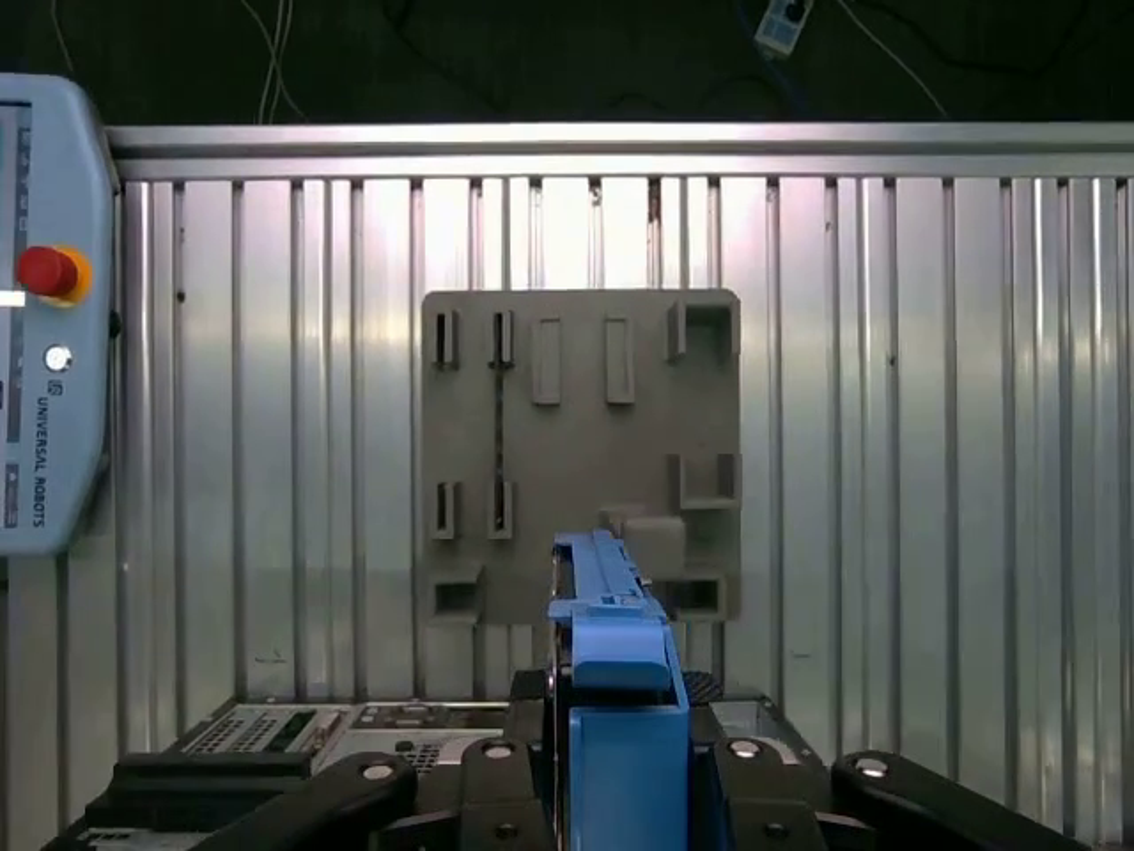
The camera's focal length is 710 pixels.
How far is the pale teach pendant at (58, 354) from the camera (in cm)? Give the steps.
Physical span ≈ 29.2 cm
Edges: (58, 78), (58, 552)
Span in the image = 552 - 78 = 474 px
Distance = focal length · physical span / span in the image = 710 · 29.2 / 474 = 43.7 cm
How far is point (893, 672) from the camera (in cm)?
47.1
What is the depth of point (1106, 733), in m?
0.472
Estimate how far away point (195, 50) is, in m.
1.313
